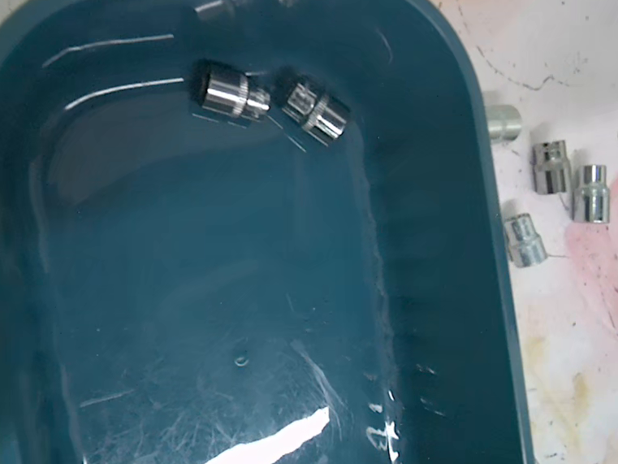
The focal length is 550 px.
Estimate the true distance between the spot at <193, 62> and the spot at <51, 417>. -> About 13.1 centimeters
Pick the nearer of the spot at <551, 240> and the spot at <123, 342>. -> The spot at <123, 342>
Depth ordering question: the spot at <321, 256> in front of the spot at <537, 0> relative to the camera? Answer yes or no. -> Yes
Could you check if the spot at <193, 62> is closer to the camera than 38 centimeters? Answer yes or no. -> Yes
what depth is the spot at <42, 149> at -> About 18.5 centimeters
Find the distance between the spot at <51, 417> and the camera. -> About 18.7 centimeters
